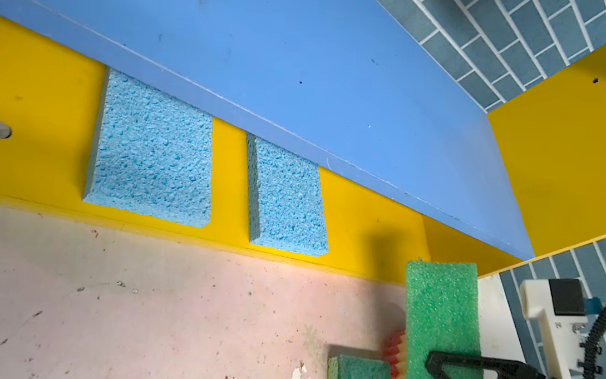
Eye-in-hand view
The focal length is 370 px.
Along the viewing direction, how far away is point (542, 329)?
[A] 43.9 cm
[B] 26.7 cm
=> [B]
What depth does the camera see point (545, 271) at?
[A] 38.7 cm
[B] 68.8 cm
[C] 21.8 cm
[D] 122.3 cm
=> [B]
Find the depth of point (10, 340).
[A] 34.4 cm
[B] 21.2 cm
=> [B]
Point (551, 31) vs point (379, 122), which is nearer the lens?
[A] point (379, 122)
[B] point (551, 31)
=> [A]
